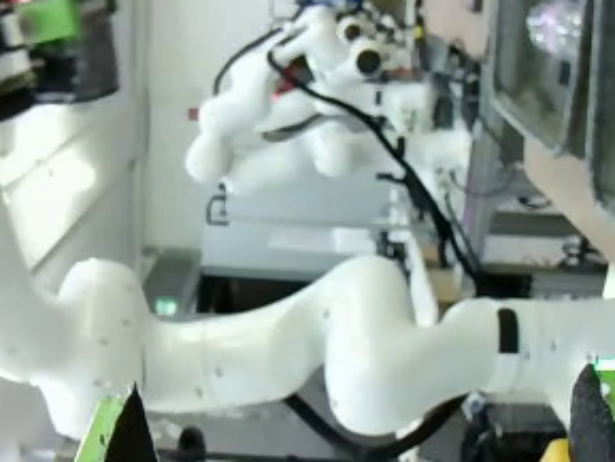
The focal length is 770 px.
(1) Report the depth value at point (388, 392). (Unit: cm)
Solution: Depth: 79.8 centimeters.
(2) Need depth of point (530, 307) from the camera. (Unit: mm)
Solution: It's roughly 893 millimeters from the lens.
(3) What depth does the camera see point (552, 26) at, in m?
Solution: It's about 0.732 meters away.
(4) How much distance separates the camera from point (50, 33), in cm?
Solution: Roughly 39.4 centimeters from the viewpoint.
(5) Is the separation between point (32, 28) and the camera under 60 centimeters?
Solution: yes
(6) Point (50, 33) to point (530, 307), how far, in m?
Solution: roughly 0.670 meters
